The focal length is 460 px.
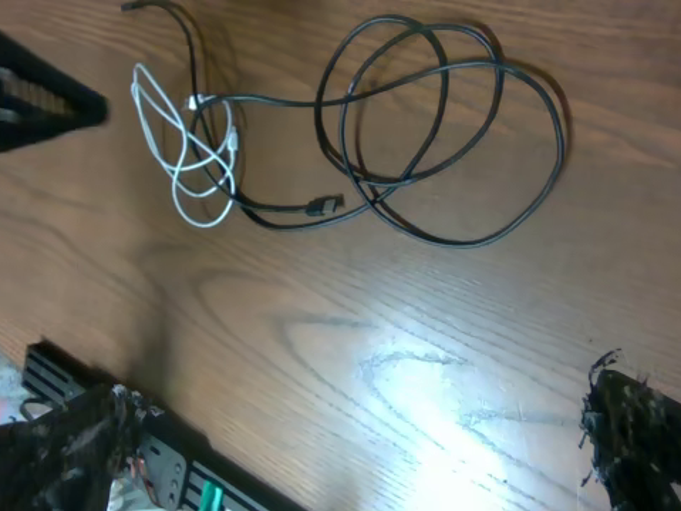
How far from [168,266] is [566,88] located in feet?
1.370

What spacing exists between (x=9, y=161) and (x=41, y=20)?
0.634 ft

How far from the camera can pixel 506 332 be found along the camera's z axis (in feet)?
1.156

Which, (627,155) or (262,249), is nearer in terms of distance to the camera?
(627,155)

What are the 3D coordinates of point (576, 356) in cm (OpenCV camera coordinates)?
(17.1, 7.3, 33.1)

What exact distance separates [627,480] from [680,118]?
0.302 meters

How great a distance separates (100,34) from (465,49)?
1.428 feet

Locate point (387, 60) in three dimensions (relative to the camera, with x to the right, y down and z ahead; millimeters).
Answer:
(39, -163, 384)

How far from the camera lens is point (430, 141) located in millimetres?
370

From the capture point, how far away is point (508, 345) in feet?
1.156

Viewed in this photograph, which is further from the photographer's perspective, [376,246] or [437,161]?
[376,246]

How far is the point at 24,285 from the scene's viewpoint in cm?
63.5

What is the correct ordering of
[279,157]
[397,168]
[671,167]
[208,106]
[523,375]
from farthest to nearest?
1. [208,106]
2. [279,157]
3. [397,168]
4. [523,375]
5. [671,167]

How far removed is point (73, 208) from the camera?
57.9 centimetres

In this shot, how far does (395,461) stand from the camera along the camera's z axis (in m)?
0.399

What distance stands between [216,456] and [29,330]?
0.349 meters

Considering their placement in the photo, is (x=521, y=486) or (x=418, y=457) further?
(x=418, y=457)

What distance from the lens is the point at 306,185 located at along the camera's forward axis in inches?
16.72

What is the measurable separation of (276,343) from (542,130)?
0.298 metres

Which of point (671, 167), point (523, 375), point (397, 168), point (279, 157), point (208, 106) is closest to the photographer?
point (671, 167)

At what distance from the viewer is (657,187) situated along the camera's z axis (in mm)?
304

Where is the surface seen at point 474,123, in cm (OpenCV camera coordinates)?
(10.3, -10.2, 35.5)

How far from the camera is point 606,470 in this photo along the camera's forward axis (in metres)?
0.088
